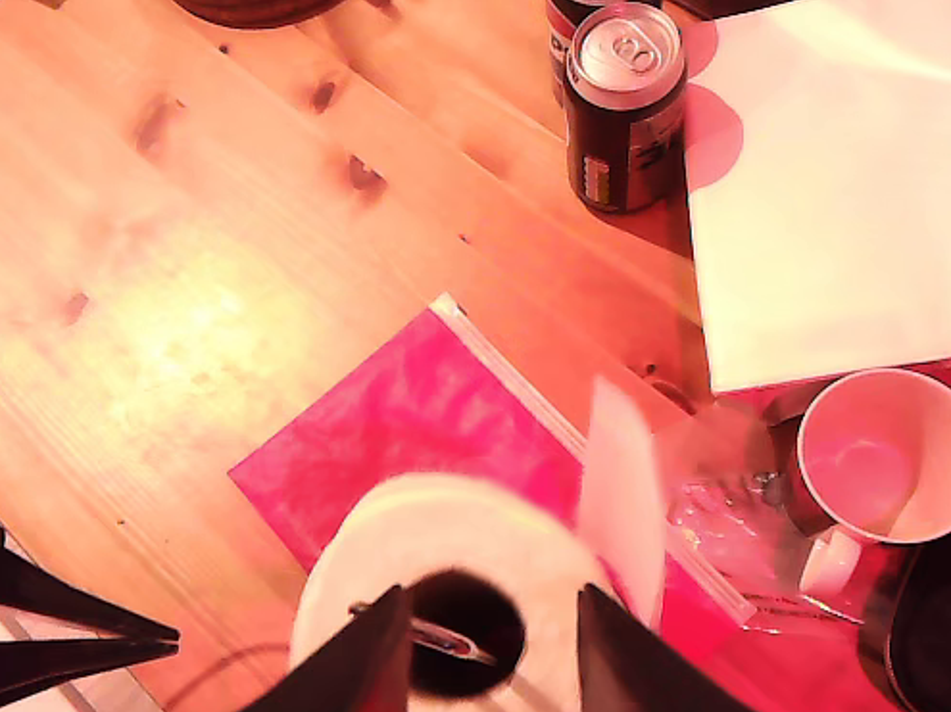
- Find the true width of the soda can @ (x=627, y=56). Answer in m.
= 0.061
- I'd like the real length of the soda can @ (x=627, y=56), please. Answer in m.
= 0.113
